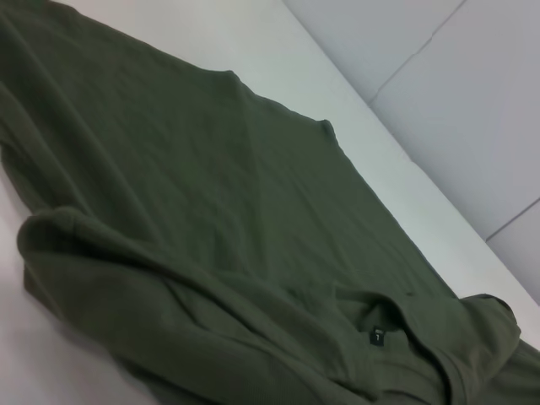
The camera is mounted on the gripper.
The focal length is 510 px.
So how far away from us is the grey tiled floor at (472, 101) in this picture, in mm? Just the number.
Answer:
1016
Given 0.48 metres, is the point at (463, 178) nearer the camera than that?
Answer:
no
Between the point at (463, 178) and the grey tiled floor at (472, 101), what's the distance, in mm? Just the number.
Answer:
152
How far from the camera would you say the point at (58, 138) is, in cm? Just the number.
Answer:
32.4
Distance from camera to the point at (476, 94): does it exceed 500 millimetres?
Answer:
yes
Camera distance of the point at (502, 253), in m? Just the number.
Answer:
0.961
